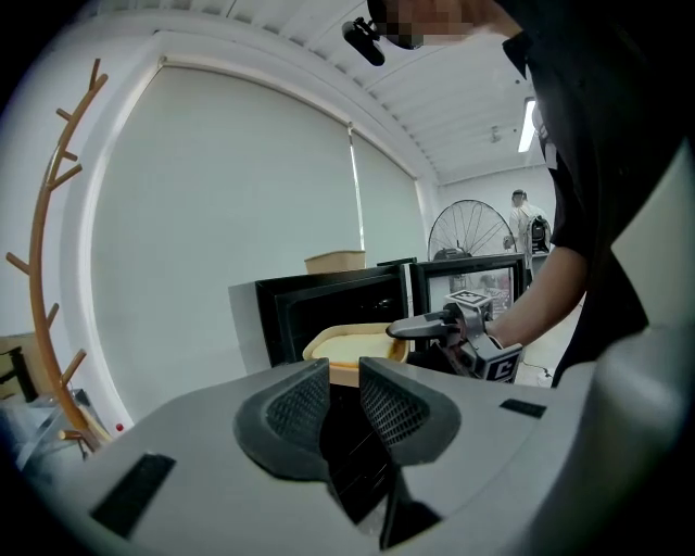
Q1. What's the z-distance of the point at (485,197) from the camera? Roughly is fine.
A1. The z-distance from the camera to the point at (485,197) is 96in.

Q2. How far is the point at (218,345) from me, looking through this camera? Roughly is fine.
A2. The point at (218,345) appears at a camera distance of 25in.

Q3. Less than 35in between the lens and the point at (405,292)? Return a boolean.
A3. true

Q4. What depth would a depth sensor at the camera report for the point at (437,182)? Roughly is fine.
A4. The depth of the point at (437,182) is 115in.

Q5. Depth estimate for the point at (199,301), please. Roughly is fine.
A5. The camera is separated from the point at (199,301) by 23in.

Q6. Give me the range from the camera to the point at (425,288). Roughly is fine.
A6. The depth of the point at (425,288) is 15in.

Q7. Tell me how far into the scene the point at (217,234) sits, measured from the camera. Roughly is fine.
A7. Judging by eye, the point at (217,234) is 26in from the camera.

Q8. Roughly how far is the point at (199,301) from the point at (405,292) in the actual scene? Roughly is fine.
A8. Measured in 3D, the distance from the point at (199,301) to the point at (405,292) is 33in.

